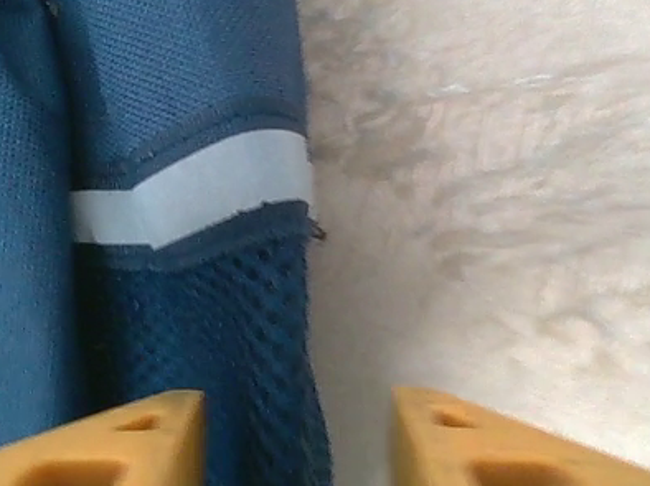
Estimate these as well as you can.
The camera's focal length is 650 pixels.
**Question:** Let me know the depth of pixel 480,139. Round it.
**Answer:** 13 cm

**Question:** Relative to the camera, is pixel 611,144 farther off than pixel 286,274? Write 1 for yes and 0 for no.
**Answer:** 1

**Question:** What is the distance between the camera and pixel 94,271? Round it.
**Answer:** 11 cm

